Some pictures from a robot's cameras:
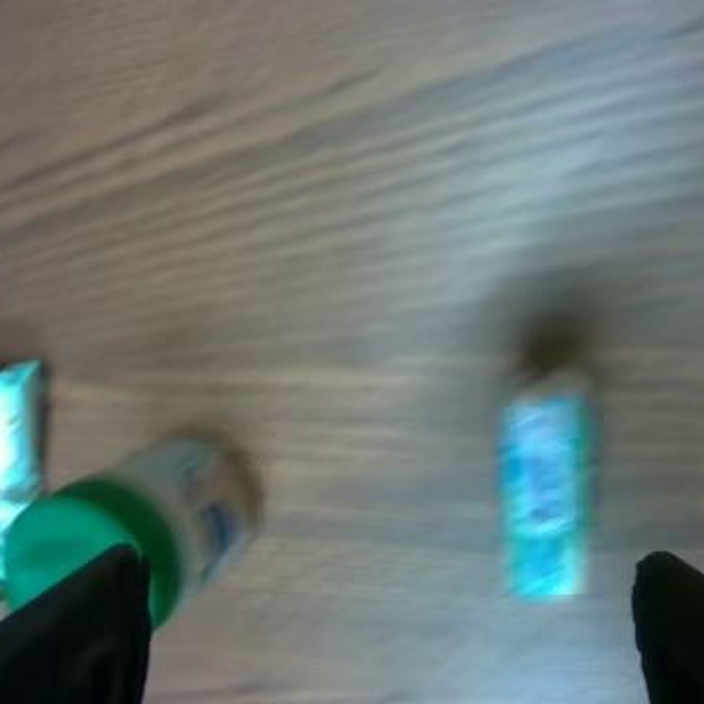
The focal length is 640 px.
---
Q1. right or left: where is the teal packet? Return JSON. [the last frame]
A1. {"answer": "right"}

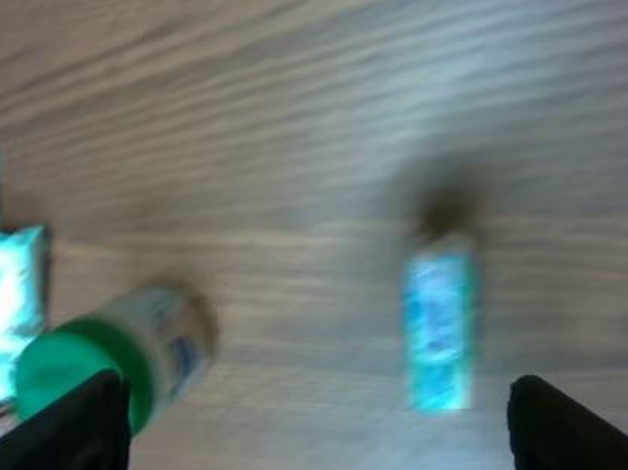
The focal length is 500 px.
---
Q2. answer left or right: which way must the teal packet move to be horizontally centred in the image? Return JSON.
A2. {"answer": "left"}

